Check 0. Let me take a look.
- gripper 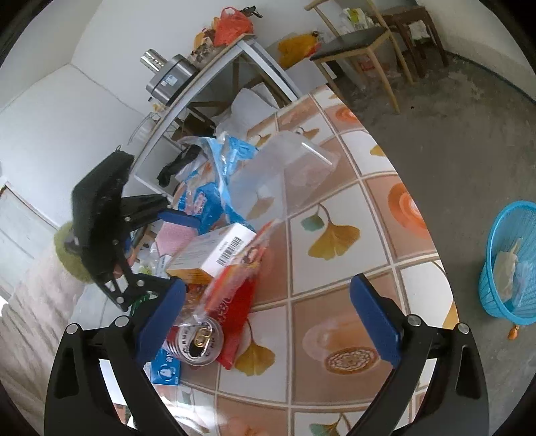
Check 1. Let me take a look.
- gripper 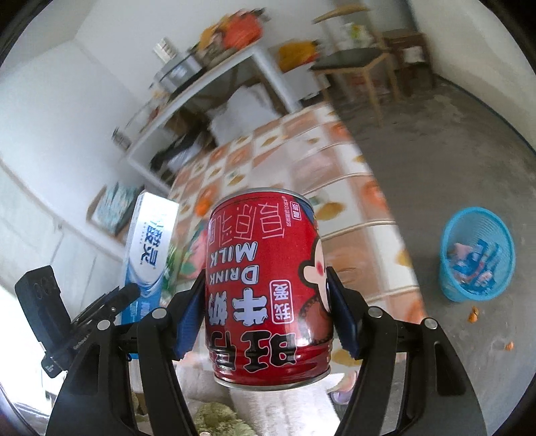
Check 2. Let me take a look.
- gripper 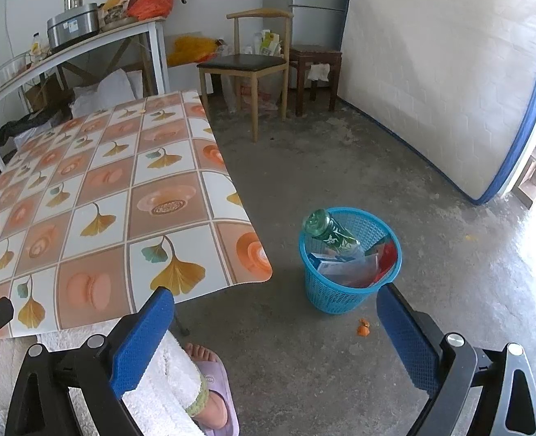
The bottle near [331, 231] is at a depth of fifty-five centimetres.
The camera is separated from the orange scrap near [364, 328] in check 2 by sixty-two centimetres.
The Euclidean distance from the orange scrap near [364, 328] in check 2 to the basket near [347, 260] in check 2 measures twenty centimetres.
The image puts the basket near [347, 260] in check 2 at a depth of sixty-three centimetres.
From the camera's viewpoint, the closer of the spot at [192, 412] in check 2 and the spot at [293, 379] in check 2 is the spot at [192, 412] in check 2.
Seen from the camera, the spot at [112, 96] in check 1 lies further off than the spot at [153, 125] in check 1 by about fifty-six centimetres.
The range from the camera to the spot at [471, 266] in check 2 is seventy-three centimetres.
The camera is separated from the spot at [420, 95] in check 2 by one hundred nine centimetres.
